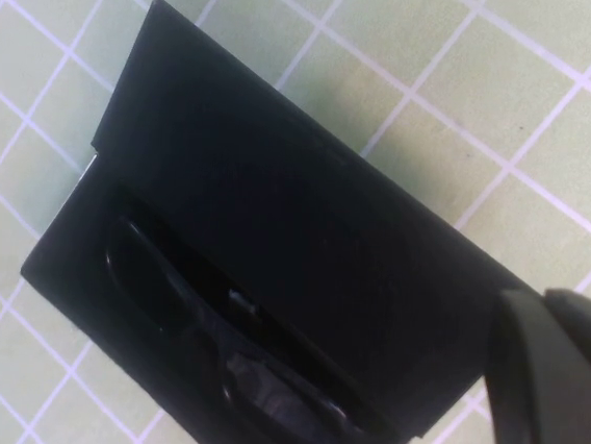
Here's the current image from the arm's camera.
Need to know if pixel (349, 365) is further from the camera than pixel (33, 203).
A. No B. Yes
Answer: A
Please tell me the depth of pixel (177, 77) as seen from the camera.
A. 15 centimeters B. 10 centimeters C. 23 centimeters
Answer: C
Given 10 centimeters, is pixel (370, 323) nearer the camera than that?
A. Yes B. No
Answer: B
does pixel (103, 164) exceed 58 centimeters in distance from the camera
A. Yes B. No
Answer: B
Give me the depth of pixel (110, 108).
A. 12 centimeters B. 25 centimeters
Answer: B
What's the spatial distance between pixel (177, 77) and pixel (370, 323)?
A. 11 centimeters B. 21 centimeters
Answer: A
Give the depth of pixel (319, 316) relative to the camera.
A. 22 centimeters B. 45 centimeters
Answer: A
